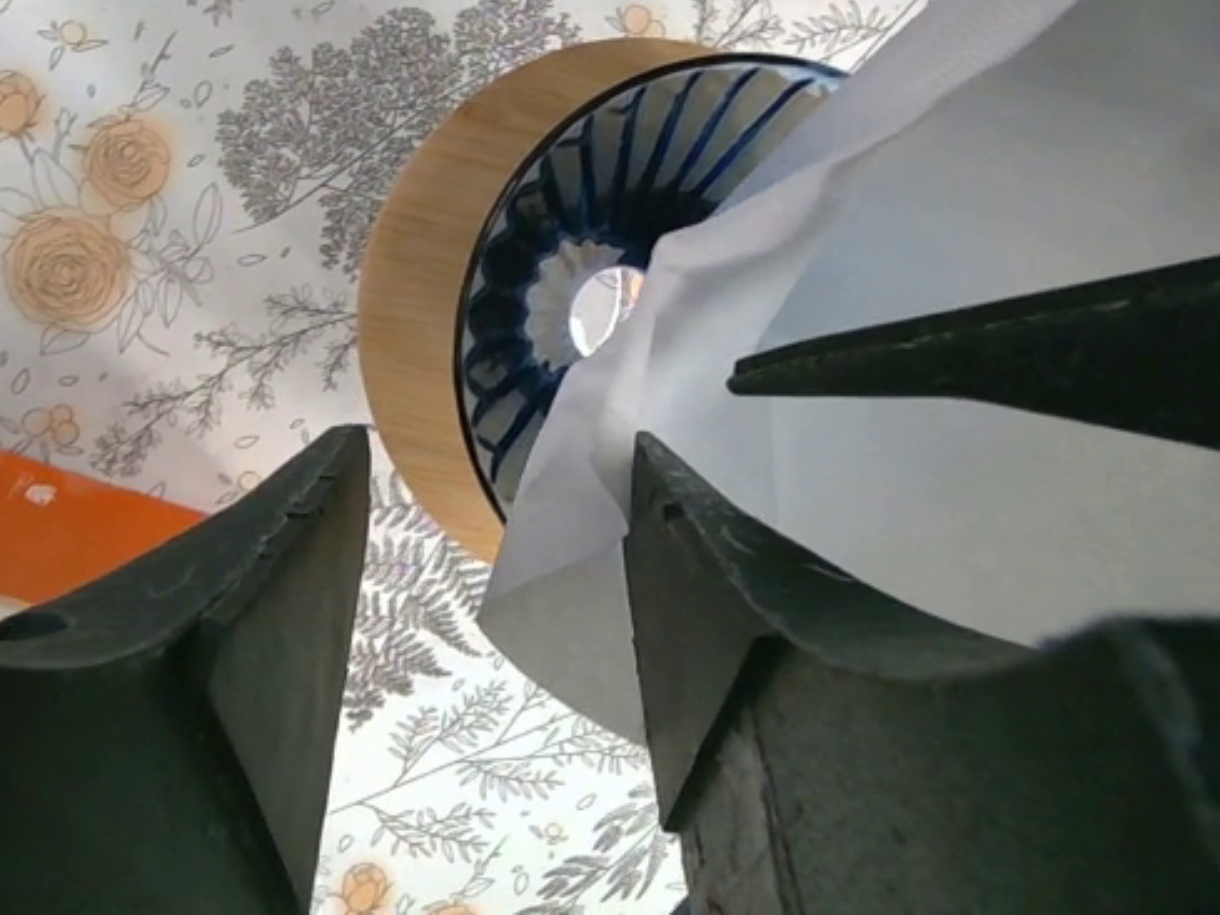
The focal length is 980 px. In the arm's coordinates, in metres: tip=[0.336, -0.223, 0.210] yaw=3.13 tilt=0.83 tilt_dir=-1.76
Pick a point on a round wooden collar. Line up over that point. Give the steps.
Round wooden collar: pixel (452, 180)
Where the gripper would land: (448, 409)
Gap right in the image ~ 0.000 m
Gap up in the image ~ 0.046 m
Image right, in the arm's axes = (cos(yaw), sin(yaw)) = (cos(3.13), sin(3.13)) = (-1.000, 0.012)
Image up, in the arm's axes = (-sin(yaw), cos(yaw)) = (-0.012, -1.000)
Move = gap right * image right + gap up * image up = 0.000 * (-1.000, 0.012) + 0.046 * (-0.012, -1.000) = (-0.001, -0.046) m
Target = tip + move = (0.336, -0.223) + (-0.001, -0.046) = (0.335, -0.269) m
Distance to move = sqrt((-0.001)**2 + (-0.046)**2) = 0.046 m
Lined up before moving (within 0.02 m)? 0.046 >= 0.02, so no
